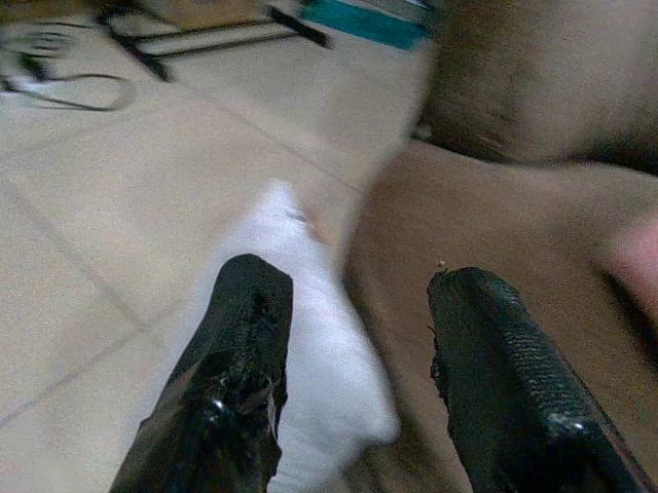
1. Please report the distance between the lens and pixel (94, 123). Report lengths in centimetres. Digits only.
99.8
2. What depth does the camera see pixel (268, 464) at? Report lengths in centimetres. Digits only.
6.9
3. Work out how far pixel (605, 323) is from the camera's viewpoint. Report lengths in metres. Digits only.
0.294
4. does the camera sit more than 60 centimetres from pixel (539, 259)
No
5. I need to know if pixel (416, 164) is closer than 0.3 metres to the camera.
No
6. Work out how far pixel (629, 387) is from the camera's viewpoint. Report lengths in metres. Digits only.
0.262
